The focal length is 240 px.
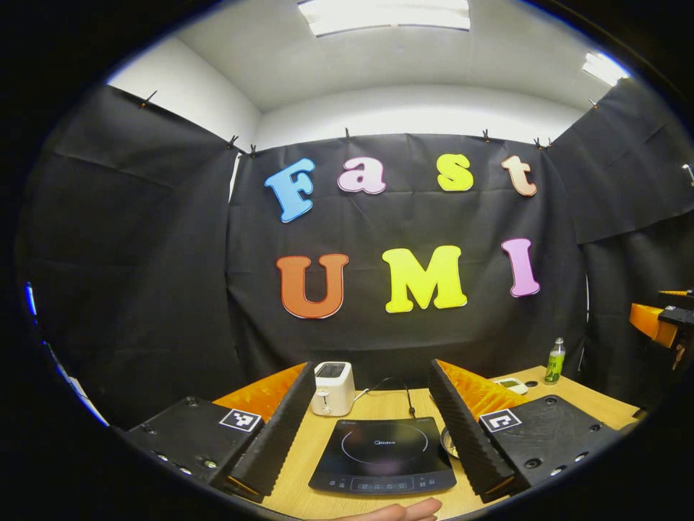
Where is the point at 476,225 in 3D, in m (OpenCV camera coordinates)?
(0.573, -0.183, 0.908)

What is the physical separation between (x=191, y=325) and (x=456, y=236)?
3.926 ft

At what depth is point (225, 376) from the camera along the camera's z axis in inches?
30.55

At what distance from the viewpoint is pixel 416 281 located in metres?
0.90

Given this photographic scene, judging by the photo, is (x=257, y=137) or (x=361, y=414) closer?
(x=361, y=414)

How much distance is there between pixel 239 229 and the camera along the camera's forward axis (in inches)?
41.54

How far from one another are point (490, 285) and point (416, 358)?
0.46 meters

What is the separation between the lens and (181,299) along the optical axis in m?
0.74

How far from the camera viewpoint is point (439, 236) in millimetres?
930

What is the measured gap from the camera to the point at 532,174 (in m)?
0.87

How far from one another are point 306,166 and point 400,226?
0.63 meters

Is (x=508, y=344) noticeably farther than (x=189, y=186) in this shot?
No

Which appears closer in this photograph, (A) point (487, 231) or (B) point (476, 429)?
(B) point (476, 429)

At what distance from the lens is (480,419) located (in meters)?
0.06

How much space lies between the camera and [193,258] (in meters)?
0.85

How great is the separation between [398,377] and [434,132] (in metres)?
1.54

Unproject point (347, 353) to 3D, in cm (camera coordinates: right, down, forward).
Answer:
(-0.8, 42.5, 86.5)

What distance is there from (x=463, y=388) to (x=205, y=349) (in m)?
0.98

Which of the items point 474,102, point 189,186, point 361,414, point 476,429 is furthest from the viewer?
point 474,102

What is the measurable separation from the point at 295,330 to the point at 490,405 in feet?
3.02

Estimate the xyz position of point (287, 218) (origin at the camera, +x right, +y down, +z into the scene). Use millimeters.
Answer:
(-287, -222, 1059)

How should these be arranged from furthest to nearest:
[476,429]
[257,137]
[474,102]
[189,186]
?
[257,137] → [474,102] → [189,186] → [476,429]

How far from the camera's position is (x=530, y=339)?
0.69 meters
